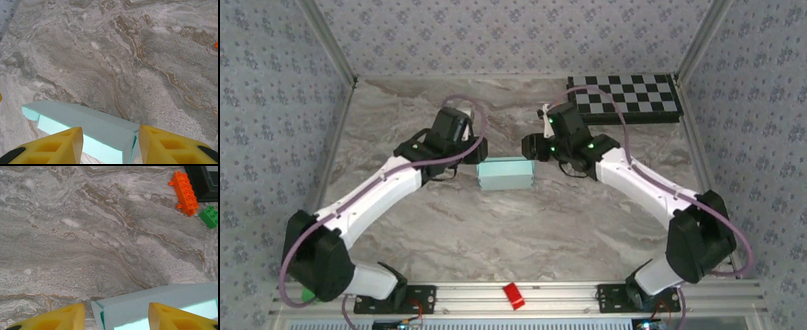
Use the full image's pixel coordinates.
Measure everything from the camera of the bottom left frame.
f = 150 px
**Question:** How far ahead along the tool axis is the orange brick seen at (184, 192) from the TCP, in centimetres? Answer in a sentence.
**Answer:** The remaining forward travel before the fingers are even with the orange brick seen at (184, 192) is 30.5 centimetres.

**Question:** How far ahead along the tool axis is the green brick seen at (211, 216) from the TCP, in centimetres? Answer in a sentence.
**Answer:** The remaining forward travel before the fingers are even with the green brick seen at (211, 216) is 28.3 centimetres.

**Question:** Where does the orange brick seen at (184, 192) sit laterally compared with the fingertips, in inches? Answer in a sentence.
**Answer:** To line the gripper up with the orange brick seen at (184, 192), it needs to move 6.3 inches right.

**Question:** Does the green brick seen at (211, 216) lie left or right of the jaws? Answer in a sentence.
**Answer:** The lateral correction needed for the green brick seen at (211, 216) is to the right.

